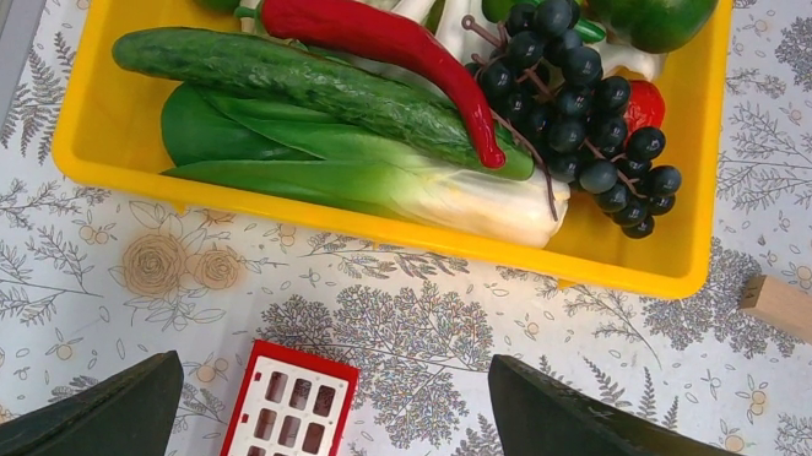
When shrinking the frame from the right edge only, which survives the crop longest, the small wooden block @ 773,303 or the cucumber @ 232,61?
The cucumber

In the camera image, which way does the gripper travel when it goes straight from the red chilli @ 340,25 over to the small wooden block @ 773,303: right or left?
Right

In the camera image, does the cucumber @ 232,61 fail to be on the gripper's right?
Yes

